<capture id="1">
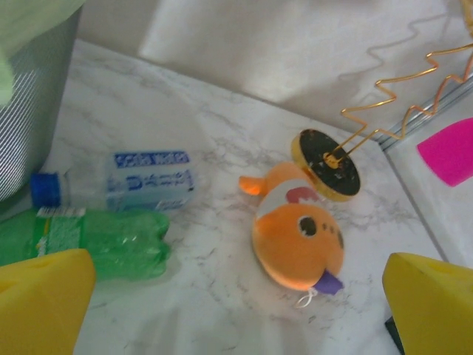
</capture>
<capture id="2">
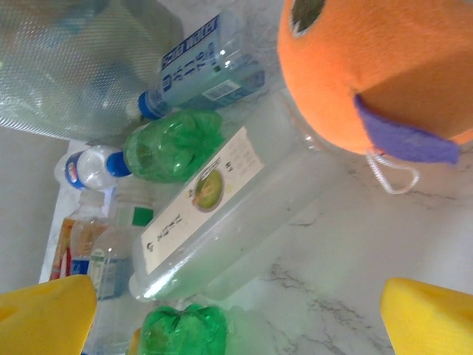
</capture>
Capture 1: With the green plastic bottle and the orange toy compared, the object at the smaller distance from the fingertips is the green plastic bottle.
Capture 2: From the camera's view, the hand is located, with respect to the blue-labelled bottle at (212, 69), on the right.
